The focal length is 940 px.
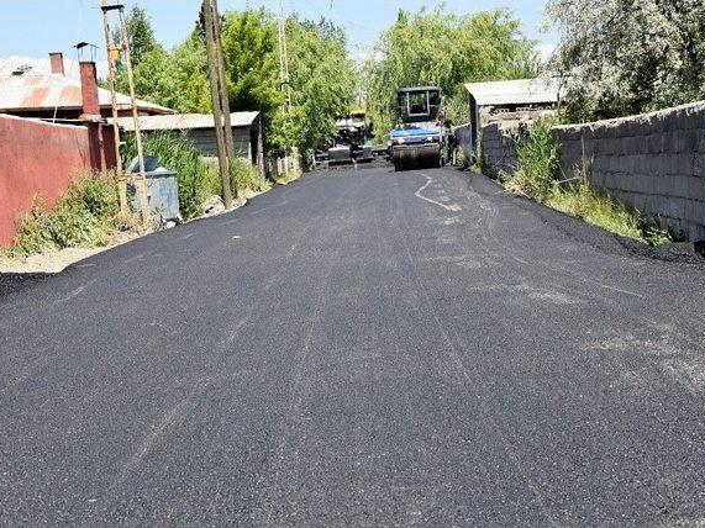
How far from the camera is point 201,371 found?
6795 mm

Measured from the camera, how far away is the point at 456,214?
60.6ft

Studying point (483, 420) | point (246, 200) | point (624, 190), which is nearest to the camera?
point (483, 420)

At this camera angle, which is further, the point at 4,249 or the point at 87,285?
the point at 4,249

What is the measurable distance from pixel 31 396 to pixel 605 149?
38.8 ft

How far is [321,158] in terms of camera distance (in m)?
76.3

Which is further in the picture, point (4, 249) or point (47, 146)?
point (47, 146)

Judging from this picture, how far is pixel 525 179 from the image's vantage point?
21.9m

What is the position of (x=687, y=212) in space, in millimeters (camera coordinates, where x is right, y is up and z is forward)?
(4153, 636, 11605)

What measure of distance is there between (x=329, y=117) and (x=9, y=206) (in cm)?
5050

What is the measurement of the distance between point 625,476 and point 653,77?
18477mm

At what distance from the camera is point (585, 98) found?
22.0 metres

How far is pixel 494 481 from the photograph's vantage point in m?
4.38

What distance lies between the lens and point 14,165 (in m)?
16.8

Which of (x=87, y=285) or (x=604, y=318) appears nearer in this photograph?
(x=604, y=318)

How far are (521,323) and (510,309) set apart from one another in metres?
0.65

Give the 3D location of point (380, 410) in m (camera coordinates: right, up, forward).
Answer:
(0.17, -0.87, 5.60)

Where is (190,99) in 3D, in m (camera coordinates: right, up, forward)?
(-9.52, 9.70, 55.40)

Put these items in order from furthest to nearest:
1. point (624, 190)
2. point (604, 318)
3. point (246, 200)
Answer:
point (246, 200), point (624, 190), point (604, 318)

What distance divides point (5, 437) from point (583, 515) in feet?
11.2

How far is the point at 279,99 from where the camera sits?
5068 cm

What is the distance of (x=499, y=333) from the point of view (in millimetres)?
7404

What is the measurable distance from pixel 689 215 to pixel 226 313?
19.6ft
